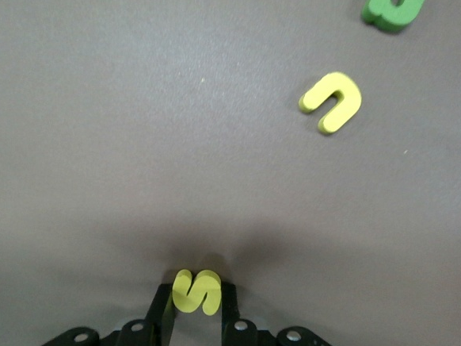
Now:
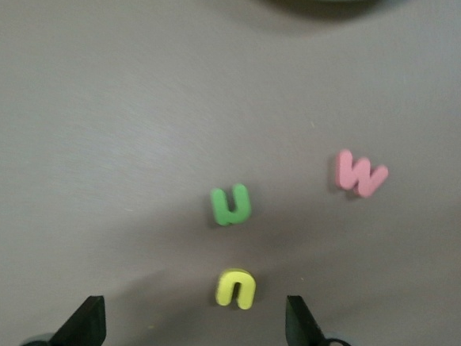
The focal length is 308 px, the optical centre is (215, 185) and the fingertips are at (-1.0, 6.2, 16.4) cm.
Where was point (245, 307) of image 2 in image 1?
[331, 128]
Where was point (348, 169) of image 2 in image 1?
out of view
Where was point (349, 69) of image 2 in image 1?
out of view
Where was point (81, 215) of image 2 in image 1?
out of view
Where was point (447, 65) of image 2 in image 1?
out of view
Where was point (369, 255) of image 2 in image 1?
out of view
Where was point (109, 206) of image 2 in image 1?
out of view
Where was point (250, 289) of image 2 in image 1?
[350, 106]
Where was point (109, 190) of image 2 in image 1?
out of view
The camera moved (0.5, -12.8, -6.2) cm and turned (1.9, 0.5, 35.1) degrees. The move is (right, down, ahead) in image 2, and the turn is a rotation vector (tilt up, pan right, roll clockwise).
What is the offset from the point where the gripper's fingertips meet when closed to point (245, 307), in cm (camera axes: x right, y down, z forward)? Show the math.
Match in image 1: (331, 128)
Lens distortion: small
With the camera's turn undone = (331, 128) rotated by (-1.9, -0.5, -35.1) degrees = (277, 83)
Shift in y = 83 - 307 = -224 px
Pixels from centre = 83 - 185 = -102 px
Depth = (focal length * move down - pixels from centre * move ahead) / shift = (308 * (-12.8) - (-102) * (-6.2)) / (-224) = (-3942.4 - 632.4) / (-224) = -4574.8 / (-224) = 20.4 cm
Right of the camera = (x - centre x) * depth / focal length = (245 - 215) * 20.4 / 308 = 2.0 cm
Down from the camera = (y - centre y) * depth / focal length = (307 - 185) * 20.4 / 308 = 8.1 cm
Offset = (right, down, depth) - fingertips = (2.0, 8.1, 20.4) - (-1.0, 6.2, 16.4) = (3.0, 1.9, 4.0) cm
Between the fingers? no
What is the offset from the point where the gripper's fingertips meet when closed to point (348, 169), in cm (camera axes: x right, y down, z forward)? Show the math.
Match in image 1: out of view, so can't triangulate
Depth ~ 20.4 cm
Right of the camera = (x - centre x) * depth / focal length = (348 - 215) * 20.4 / 308 = 8.8 cm
Down from the camera = (y - centre y) * depth / focal length = (169 - 185) * 20.4 / 308 = -1.1 cm
Offset = (right, down, depth) - fingertips = (8.8, -1.1, 20.4) - (-1.0, 6.2, 16.4) = (9.8, -7.3, 4.0) cm
Between the fingers? no
